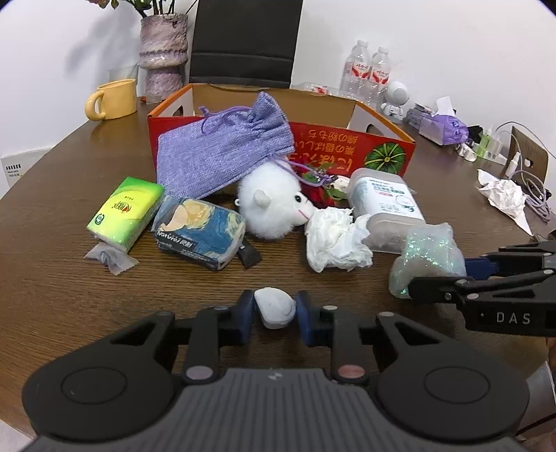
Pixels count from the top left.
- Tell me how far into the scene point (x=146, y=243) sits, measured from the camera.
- Depth: 20.1 cm.
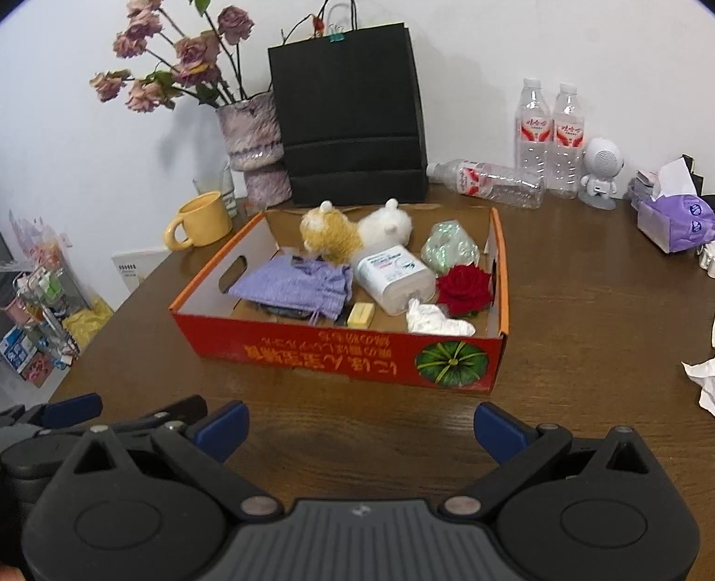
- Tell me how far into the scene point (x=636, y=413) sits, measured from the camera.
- Depth: 22.2 cm.
